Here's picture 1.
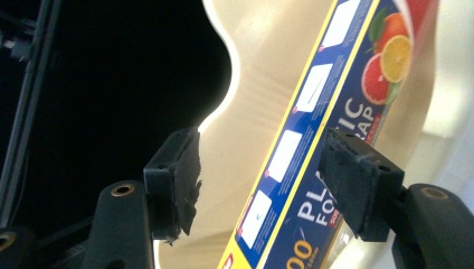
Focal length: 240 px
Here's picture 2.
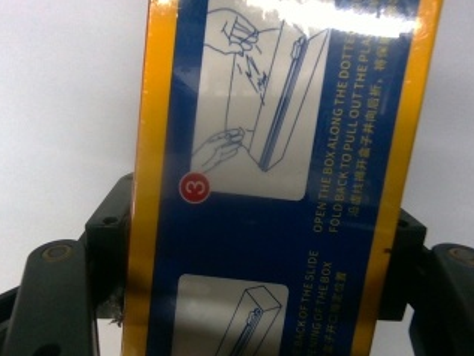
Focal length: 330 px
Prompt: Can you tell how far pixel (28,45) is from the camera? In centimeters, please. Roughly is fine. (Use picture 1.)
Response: 65 centimeters

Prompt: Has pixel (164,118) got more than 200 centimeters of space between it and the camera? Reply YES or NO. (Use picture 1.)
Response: NO

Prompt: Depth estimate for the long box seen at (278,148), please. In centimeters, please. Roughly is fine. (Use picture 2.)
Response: 7 centimeters

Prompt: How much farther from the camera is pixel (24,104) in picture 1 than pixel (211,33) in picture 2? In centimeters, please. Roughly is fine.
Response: 60 centimeters

